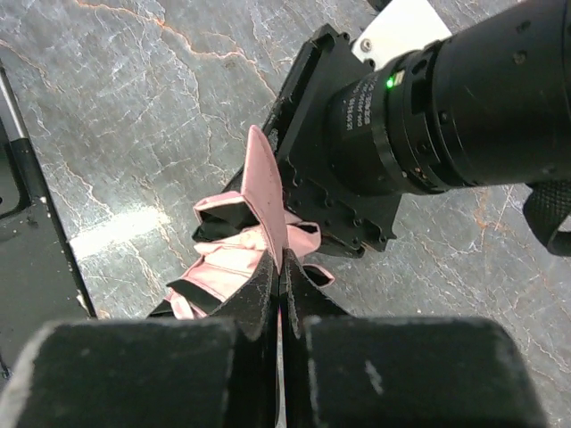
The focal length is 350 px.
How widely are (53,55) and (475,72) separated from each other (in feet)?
0.967

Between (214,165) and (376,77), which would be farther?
(214,165)

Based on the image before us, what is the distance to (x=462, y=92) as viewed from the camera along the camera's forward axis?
0.106 m

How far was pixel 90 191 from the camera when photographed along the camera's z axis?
0.836 ft

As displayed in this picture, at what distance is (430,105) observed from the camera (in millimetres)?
116

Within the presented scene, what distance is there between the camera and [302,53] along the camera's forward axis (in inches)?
7.16

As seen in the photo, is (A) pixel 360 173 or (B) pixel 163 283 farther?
(B) pixel 163 283

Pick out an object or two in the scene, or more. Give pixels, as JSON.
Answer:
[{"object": "pink fabric", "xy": [266, 192]}]

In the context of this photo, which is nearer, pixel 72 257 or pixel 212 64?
pixel 72 257

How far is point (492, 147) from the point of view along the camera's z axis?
10.6cm

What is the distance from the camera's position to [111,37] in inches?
10.65

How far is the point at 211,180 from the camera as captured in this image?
0.264m

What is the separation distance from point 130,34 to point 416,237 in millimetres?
276

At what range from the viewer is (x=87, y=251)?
0.819ft

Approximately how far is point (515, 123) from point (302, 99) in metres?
0.091

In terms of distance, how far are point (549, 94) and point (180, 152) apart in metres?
0.229

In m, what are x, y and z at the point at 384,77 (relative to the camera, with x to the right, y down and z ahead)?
(0.039, -0.054, 0.135)

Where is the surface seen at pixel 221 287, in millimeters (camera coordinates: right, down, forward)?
(-28, 33, 158)
